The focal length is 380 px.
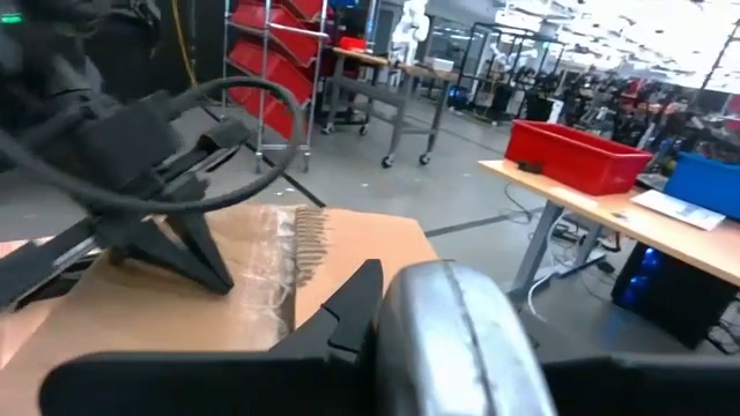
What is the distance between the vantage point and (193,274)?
261 mm

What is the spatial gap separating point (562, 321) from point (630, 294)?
0.56 meters

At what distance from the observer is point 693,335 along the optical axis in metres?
1.96

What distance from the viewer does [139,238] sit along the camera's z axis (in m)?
0.24

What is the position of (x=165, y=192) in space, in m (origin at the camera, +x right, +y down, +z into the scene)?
(-0.138, -0.012, 0.251)

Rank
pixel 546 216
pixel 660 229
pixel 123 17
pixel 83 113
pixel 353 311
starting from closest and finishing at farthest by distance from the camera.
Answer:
pixel 353 311, pixel 83 113, pixel 123 17, pixel 660 229, pixel 546 216

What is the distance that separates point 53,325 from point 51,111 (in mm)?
125

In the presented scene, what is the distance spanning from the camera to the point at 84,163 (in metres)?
0.21

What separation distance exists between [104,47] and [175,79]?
4207 millimetres

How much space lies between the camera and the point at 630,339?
1.94m

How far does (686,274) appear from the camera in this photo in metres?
1.94

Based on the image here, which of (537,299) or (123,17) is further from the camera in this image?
(537,299)

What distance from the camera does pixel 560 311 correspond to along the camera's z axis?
204.2 centimetres

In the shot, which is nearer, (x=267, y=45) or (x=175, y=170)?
(x=175, y=170)

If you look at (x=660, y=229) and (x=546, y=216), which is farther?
(x=546, y=216)

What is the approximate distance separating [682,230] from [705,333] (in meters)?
0.89

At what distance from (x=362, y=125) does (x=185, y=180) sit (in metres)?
4.46

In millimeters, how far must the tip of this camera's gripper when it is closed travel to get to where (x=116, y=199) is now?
196

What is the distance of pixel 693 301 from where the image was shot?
193.6 centimetres

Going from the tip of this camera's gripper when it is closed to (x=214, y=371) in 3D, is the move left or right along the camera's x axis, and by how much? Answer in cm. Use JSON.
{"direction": "left", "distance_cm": 2.5}

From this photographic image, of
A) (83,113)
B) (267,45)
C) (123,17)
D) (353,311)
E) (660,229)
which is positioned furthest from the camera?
(267,45)

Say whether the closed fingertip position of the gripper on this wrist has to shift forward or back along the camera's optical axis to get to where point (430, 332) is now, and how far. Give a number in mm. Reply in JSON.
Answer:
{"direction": "back", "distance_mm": 50}

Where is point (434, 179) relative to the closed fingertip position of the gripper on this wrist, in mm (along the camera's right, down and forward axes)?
(601, -319, 3556)

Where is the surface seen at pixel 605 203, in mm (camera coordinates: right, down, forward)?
(986, -27, 1570)

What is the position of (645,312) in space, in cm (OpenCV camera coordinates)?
(156.6, 58.4, 211.9)

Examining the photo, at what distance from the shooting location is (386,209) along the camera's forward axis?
281.6cm

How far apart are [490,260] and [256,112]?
213.3 cm
